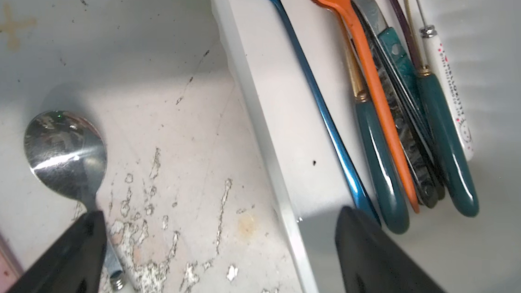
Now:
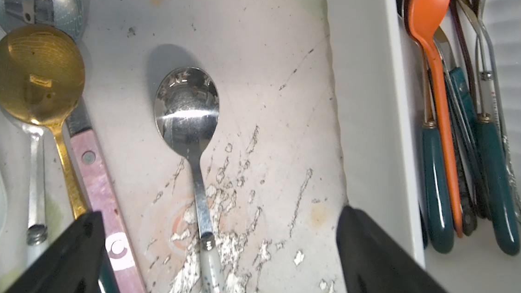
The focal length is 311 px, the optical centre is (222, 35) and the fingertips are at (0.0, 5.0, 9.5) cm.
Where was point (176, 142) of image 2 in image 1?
[57, 190]
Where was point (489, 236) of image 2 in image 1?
[448, 204]
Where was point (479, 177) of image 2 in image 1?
[431, 143]
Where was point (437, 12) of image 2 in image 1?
out of view
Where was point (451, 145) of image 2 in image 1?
[391, 116]
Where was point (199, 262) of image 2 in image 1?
out of view
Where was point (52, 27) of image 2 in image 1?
out of view
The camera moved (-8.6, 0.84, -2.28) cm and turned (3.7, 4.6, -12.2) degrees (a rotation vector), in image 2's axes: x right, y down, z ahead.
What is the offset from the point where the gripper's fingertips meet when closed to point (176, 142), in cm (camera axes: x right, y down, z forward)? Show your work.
In image 1: (57, 190)
Lens distortion: small
With the camera's turn undone = (57, 190) rotated by (-3.7, -4.6, 12.2) degrees = (-17, 180)
Parallax in x = -17 - 176 = -193 px
Pixels from centre = -17 - 222 = -239 px
Depth = (focal length * move right - pixels from centre * move ahead) / parallax = (311 * (-8.6) - (-239) * (-2.28)) / (-193) = (-2674.6 - 544.92) / (-193) = -3219.52 / (-193) = 16.7 cm
Right of the camera: about -2.4 cm
Down from the camera: about 5.3 cm
Offset = (right, down, depth) - fingertips = (-2.4, 5.3, 16.7) - (0.0, 5.0, 9.5) = (-2.4, 0.3, 7.2) cm
Between the fingers? no
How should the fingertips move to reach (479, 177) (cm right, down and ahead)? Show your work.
In image 1: (431, 143)
Lens distortion: small
With the camera's turn undone = (431, 143) rotated by (-3.7, -4.6, 12.2) degrees = (373, 199)
Parallax in x = 373 - 479 = -106 px
Pixels from centre = 373 - 222 = 151 px
Depth = (focal length * move right - pixels from centre * move ahead) / parallax = (311 * (-8.6) - 151 * (-2.28)) / (-106) = (-2674.6 - (-344.28)) / (-106) = -2330.32 / (-106) = 22.0 cm
Right of the camera: about 18.3 cm
Down from the camera: about 9.3 cm
Offset = (right, down, depth) - fingertips = (18.3, 9.3, 22.0) - (0.0, 5.0, 9.5) = (18.3, 4.3, 12.5) cm
Between the fingers? no
